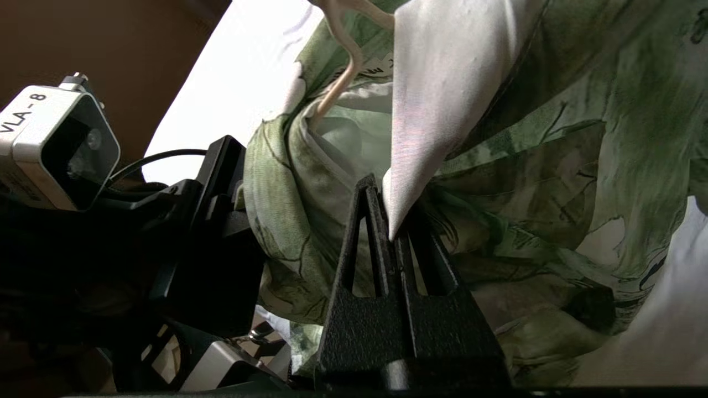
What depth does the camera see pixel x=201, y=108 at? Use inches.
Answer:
Along the camera's viewing axis, pixel x=201, y=108 is 28.3 in out.
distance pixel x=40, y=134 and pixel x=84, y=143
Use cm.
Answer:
distance from pixel x=40, y=134 to pixel x=84, y=143 is roughly 1.9 cm
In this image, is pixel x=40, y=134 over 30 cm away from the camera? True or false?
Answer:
False.
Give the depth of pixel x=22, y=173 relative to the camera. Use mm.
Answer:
Pixel x=22, y=173 lies at roughly 148 mm from the camera.
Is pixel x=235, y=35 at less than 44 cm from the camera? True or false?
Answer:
False.
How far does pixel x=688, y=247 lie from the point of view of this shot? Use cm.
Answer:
The distance between the lens and pixel x=688, y=247 is 34.0 cm.
